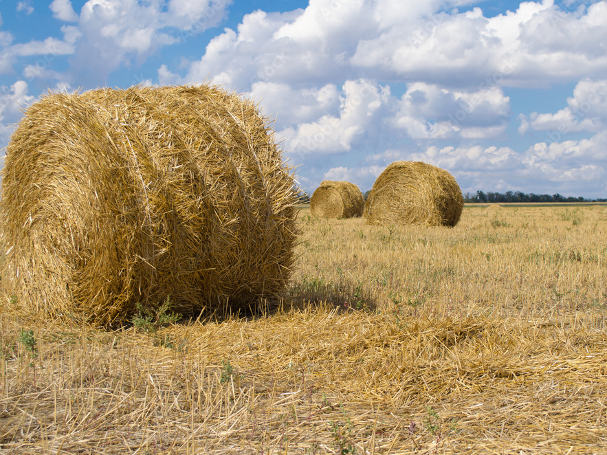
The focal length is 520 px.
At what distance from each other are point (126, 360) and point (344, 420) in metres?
1.89

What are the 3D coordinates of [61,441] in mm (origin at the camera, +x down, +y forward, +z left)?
(1136, 2720, 1284)

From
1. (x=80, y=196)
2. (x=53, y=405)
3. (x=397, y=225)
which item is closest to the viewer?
(x=53, y=405)

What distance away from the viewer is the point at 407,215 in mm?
16235

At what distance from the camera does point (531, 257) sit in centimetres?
891

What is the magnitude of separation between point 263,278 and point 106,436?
3121mm

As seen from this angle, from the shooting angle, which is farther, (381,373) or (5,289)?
(5,289)

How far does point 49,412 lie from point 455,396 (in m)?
2.55

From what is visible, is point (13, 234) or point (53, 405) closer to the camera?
point (53, 405)

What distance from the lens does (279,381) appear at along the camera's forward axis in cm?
373

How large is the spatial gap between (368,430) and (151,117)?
3718 millimetres

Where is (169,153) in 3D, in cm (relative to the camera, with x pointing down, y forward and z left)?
(-72, 499, 130)

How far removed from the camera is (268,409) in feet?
10.0

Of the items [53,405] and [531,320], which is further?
[531,320]

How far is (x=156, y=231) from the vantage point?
4.91m

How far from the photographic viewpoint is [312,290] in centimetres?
661

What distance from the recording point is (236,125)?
567 centimetres

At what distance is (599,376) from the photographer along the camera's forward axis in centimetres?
378

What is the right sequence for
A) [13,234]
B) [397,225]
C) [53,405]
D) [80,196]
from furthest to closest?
1. [397,225]
2. [13,234]
3. [80,196]
4. [53,405]

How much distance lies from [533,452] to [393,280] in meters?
4.45

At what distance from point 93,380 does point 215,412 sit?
40.2 inches

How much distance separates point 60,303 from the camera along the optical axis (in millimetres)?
5362

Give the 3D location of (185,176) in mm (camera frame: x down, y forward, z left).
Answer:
(-500, 5037, 1155)
